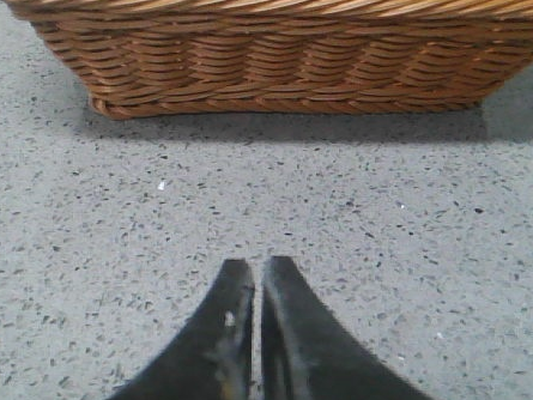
the brown basket at [291, 54] lateral side = right
the brown basket at [291, 54] distance from lens = 22.4 cm
the brown basket at [291, 54] above/below tool axis (wrist cam) = up by 3.1 cm
